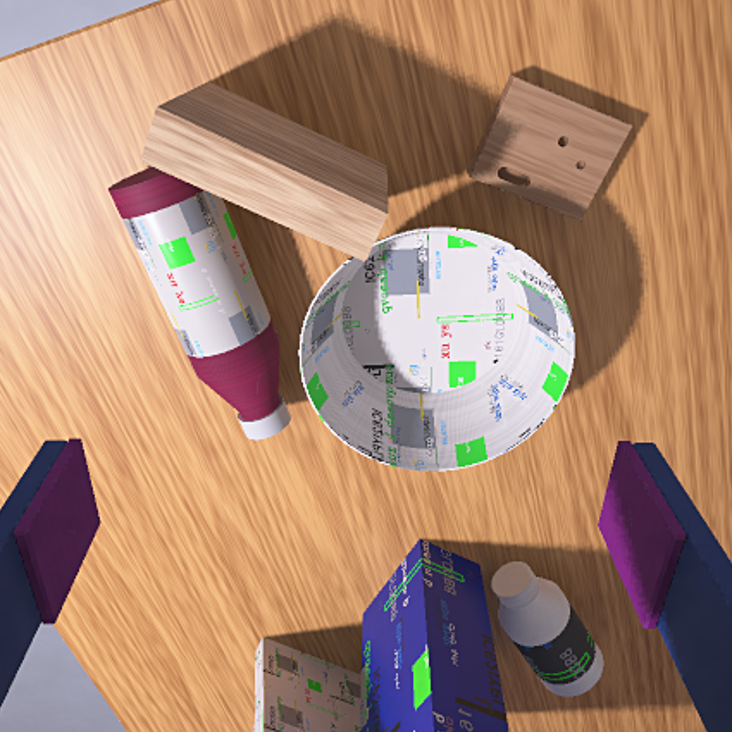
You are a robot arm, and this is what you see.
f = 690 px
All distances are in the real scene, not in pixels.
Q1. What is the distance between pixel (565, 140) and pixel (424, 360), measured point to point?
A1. 15 cm

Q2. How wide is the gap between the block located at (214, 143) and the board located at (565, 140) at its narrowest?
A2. 4 cm

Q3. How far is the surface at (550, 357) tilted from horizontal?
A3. 72°

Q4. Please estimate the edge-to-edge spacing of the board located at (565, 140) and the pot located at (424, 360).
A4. 3 cm

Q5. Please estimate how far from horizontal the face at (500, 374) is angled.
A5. 67°

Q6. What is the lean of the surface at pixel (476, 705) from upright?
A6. 0°

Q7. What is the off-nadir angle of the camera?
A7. 28°

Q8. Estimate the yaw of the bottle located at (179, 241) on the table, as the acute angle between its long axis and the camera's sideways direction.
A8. 73°

